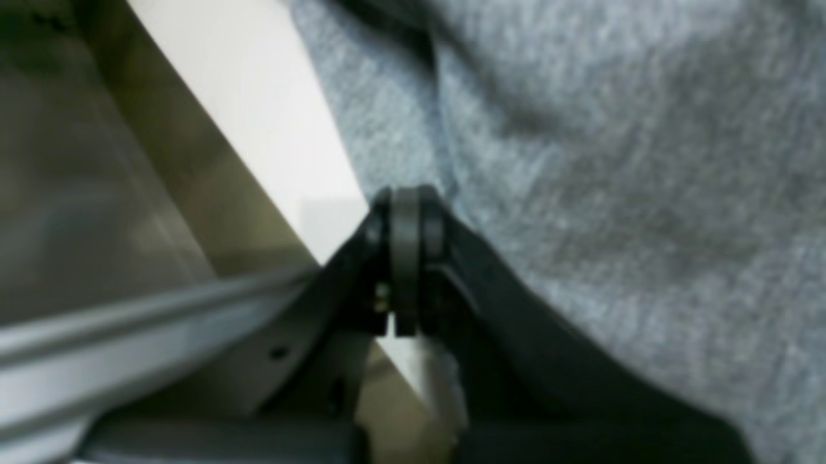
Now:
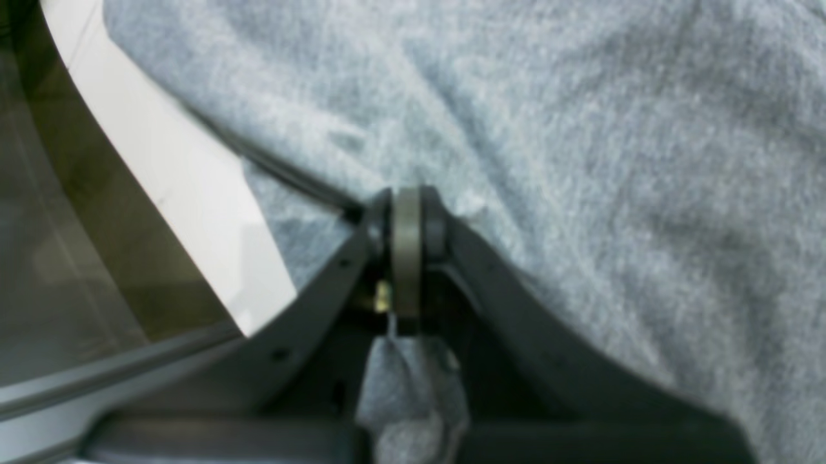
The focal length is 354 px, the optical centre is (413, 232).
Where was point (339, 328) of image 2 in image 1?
on the gripper
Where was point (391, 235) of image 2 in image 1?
on the gripper
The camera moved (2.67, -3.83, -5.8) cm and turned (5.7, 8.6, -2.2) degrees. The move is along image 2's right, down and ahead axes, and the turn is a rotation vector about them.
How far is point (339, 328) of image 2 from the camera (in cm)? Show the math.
Same point in image 1: it moves with the camera, so can't triangulate
Estimated depth ~ 6.9 cm
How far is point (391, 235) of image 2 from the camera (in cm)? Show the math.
Same point in image 1: it moves with the camera, so can't triangulate
Estimated depth ~ 9.5 cm
